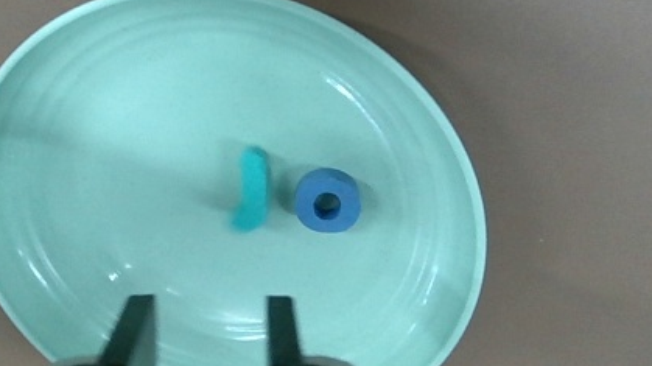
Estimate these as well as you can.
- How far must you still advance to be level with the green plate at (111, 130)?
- about 8.0 centimetres
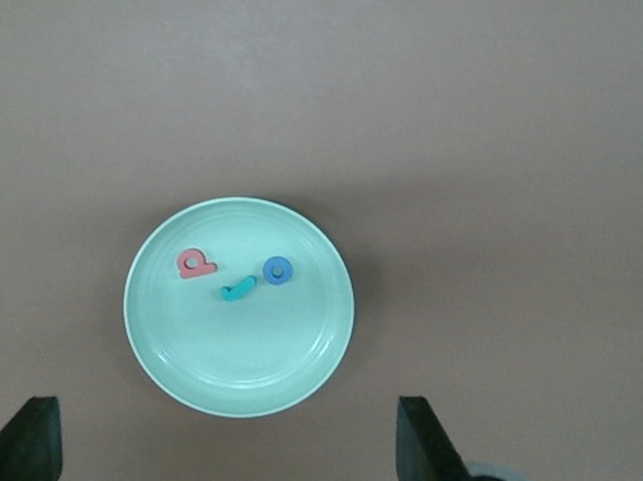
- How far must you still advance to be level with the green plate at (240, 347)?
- about 34.5 centimetres
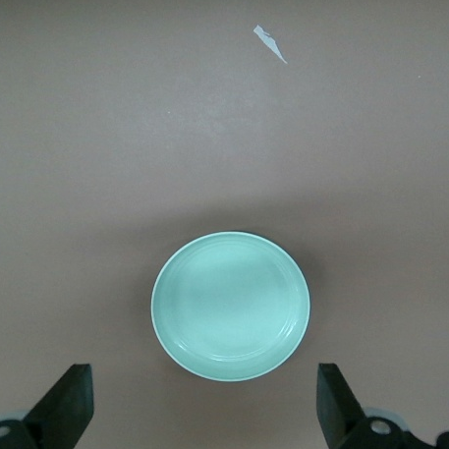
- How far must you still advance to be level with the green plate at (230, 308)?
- about 32.9 centimetres
